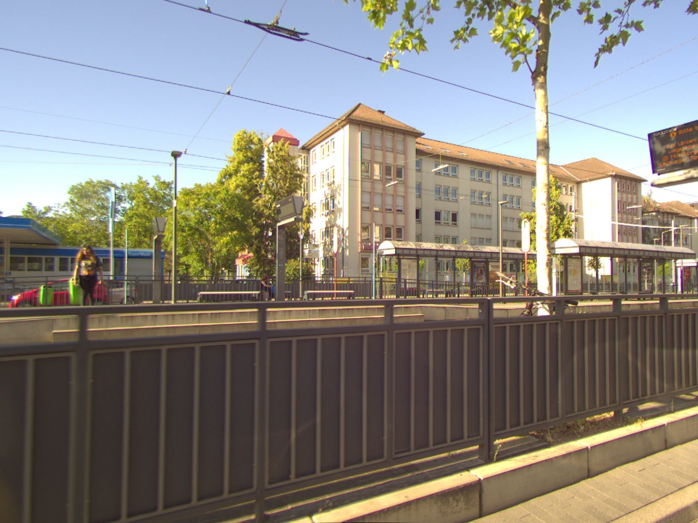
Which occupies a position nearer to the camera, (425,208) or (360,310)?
(360,310)

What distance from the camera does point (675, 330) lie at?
3702 mm

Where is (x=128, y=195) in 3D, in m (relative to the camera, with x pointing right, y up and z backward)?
(-39.61, 11.37, -79.30)

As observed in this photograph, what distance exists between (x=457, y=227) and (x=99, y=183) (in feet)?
197

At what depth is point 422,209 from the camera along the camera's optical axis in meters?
56.3

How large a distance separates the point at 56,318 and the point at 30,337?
1.83ft

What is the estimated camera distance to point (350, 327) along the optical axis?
38.2 feet

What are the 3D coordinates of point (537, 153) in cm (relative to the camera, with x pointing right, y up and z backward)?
(156, 86, -350)

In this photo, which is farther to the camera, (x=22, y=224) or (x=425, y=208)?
(x=425, y=208)

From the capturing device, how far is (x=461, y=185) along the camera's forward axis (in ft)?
196

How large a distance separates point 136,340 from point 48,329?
1.96 metres

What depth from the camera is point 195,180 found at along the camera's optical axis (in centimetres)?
4014

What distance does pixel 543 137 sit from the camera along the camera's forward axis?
11.6ft

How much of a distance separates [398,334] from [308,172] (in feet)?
153

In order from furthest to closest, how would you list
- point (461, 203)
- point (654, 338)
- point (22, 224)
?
point (461, 203), point (22, 224), point (654, 338)

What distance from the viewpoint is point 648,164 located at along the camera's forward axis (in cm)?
700

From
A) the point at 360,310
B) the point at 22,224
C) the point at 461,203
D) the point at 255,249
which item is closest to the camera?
the point at 360,310

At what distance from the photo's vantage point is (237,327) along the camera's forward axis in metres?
11.4

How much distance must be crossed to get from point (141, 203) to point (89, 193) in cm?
809

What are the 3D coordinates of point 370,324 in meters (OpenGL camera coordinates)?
(0.64, -1.75, -12.38)

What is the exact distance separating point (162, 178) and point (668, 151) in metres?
82.1

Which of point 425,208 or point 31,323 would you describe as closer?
point 31,323

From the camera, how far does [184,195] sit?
37.3 metres
